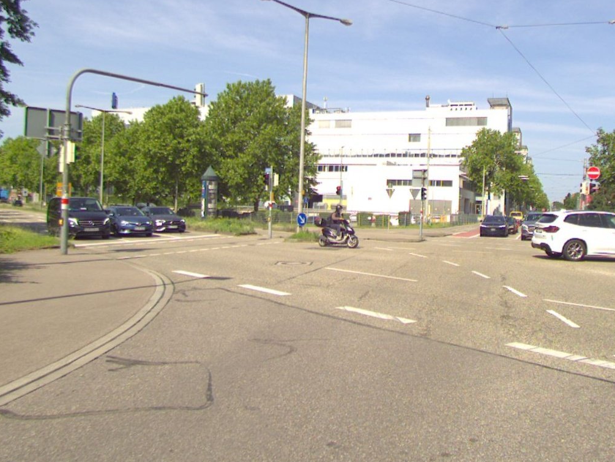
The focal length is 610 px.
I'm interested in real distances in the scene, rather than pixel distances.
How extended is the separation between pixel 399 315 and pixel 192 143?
57029 mm

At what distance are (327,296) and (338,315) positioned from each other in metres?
1.78

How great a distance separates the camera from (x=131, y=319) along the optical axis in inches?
315

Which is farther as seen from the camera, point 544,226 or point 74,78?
point 544,226

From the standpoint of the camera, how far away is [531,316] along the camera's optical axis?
28.8ft

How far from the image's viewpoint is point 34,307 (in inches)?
333

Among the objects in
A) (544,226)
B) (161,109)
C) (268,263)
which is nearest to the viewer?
(268,263)

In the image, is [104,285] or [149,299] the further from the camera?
[104,285]

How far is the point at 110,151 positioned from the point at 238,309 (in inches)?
2827

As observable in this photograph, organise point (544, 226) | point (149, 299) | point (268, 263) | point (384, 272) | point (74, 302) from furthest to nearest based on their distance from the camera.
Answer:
point (544, 226), point (268, 263), point (384, 272), point (149, 299), point (74, 302)

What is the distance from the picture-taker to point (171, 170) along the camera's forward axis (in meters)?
66.3

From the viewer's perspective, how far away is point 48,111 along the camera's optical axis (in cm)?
1765

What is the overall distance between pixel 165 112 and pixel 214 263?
52.3 meters

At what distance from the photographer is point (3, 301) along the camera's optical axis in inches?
342

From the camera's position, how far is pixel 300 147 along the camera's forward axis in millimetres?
67519

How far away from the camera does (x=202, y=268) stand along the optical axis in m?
14.7

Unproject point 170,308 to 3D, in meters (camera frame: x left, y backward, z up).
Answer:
(2.01, -9.01, -1.10)

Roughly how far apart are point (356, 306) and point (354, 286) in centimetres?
221

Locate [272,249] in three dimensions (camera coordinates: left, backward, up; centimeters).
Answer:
(123, -2150, -61)

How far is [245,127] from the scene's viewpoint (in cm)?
6628

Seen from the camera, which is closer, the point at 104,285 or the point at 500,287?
the point at 104,285

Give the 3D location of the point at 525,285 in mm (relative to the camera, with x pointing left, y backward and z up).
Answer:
(-4452, -12306, -1074)

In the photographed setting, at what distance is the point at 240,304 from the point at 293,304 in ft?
2.69
